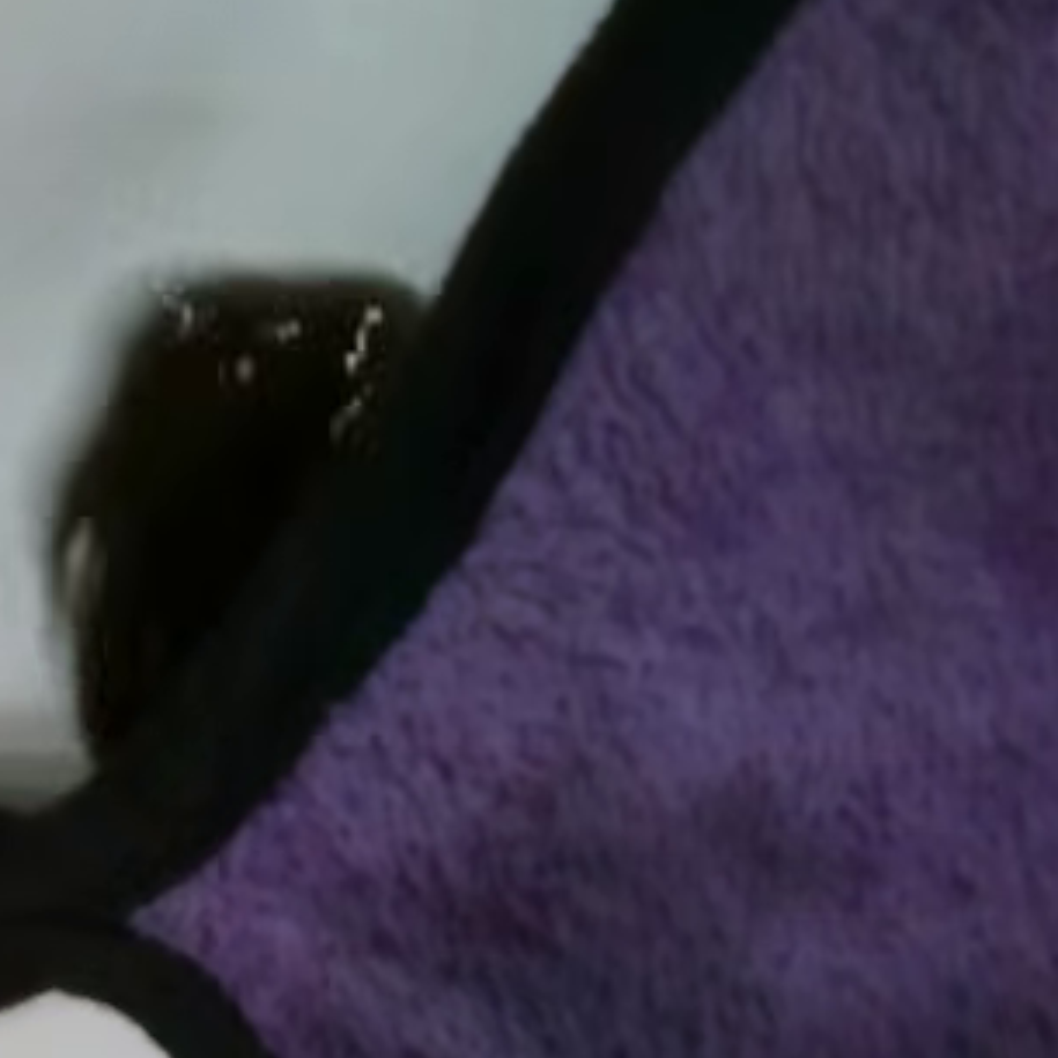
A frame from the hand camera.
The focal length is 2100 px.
<question>right or left: where does the dark coffee stain have to go to get to the rag?
[A] right [B] left</question>
<answer>[A]</answer>
<question>is the dark coffee stain narrow enough for a gripper opening of 3 cm?
[A] No [B] Yes</question>
<answer>[B]</answer>
